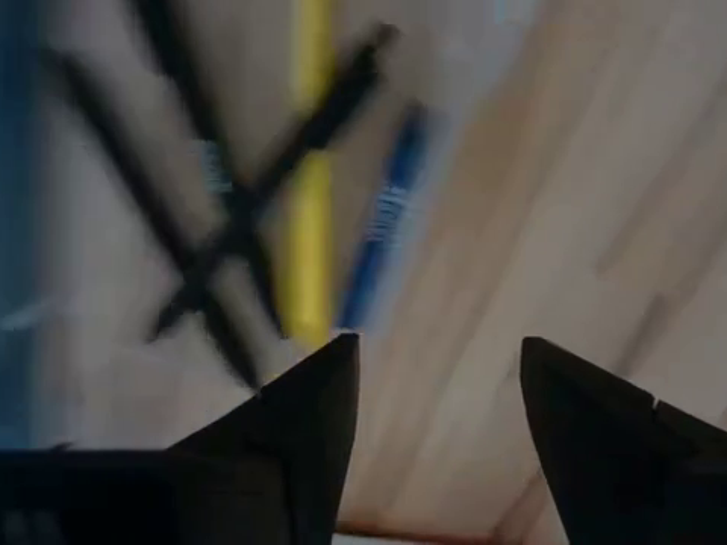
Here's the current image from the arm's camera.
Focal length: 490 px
Input: So how far away from us is pixel x=93, y=397 in this picture? A rough figure will do. Use a full sentence.
Output: The camera sees pixel x=93, y=397 at a depth of 23 cm.
Input: What's the depth of pixel x=26, y=353 in this frame? A rough figure will do. Use a full sentence.
Output: The picture puts pixel x=26, y=353 at a depth of 22 cm.
Input: Please report the distance between the lens and pixel x=570, y=371. A rough figure will do. Use a full sentence.
Output: As far as I can tell, pixel x=570, y=371 is 8 cm from the camera.
Input: Tell me how far into the scene pixel x=235, y=506 sits, measured from the camera. A rough figure will do. Use a full sentence.
Output: The distance from the camera to pixel x=235, y=506 comes out to 5 cm.
